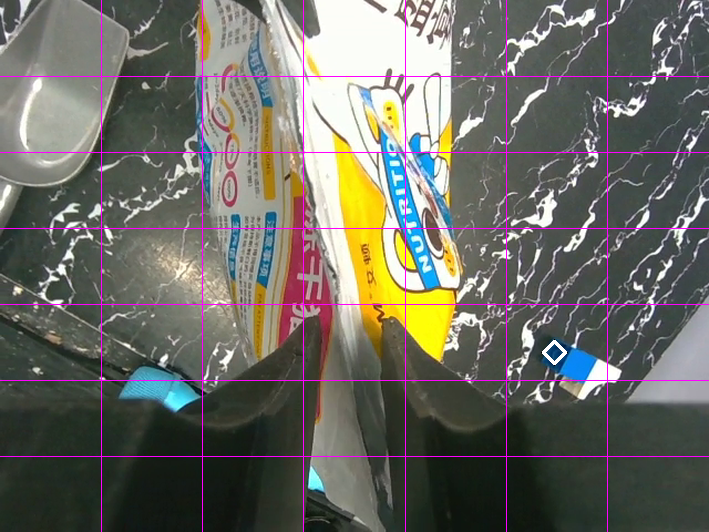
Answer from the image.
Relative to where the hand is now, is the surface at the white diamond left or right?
right
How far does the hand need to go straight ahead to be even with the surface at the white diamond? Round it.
16 centimetres
